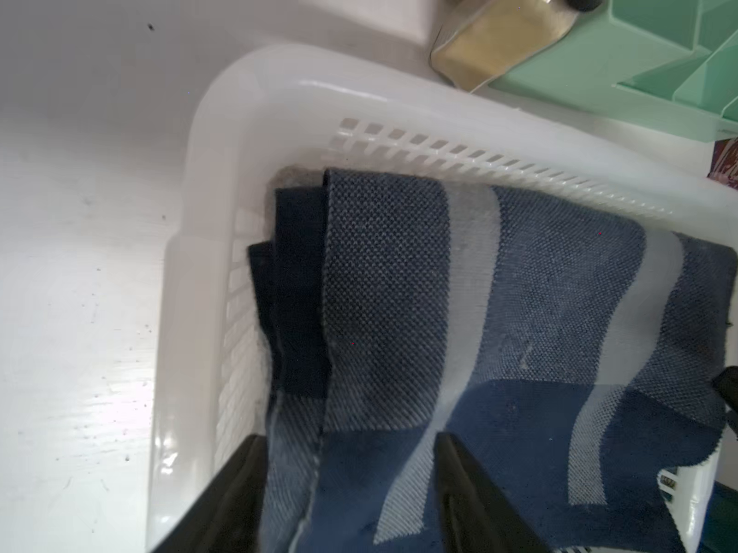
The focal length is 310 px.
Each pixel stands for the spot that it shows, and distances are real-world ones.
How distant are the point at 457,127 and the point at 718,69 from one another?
13.99 inches

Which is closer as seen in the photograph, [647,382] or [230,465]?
[230,465]

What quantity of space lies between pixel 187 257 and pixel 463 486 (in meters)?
0.096

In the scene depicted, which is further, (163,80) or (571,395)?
(571,395)

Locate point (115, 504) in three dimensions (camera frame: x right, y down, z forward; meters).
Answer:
(-0.154, 0.129, 0.182)

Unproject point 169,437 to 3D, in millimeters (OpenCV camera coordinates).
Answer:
(-64, 48, 97)

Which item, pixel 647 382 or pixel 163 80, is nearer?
pixel 163 80

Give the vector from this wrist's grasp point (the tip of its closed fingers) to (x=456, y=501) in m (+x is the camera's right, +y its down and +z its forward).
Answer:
(0.027, 0.004, -0.016)

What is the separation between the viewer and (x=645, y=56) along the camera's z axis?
0.204 m

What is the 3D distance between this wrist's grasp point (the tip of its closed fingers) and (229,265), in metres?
0.067

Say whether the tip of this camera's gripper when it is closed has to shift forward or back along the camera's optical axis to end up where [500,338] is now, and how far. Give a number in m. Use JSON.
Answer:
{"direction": "forward", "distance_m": 0.062}

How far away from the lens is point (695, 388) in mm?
216

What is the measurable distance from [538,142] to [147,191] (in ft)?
0.663

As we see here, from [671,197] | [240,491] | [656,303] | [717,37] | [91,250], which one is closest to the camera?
[240,491]

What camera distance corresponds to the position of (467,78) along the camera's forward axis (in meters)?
0.219

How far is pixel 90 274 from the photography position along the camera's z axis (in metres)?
0.163

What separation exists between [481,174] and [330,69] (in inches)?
3.36

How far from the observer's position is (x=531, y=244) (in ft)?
0.538

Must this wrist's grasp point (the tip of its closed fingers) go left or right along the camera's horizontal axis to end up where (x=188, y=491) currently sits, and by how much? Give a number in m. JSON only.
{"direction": "left", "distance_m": 0.055}

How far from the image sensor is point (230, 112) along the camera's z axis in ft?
0.301

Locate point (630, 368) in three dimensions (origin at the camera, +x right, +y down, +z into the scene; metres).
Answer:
(0.165, 0.054, 0.207)

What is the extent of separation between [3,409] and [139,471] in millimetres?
76

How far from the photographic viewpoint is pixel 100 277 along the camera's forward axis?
16.5 cm

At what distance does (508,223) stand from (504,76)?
12.3 centimetres

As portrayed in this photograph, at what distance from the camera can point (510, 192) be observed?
161 millimetres

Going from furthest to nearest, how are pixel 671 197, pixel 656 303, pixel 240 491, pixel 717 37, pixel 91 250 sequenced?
pixel 717 37, pixel 656 303, pixel 671 197, pixel 91 250, pixel 240 491

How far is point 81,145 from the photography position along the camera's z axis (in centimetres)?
15.4
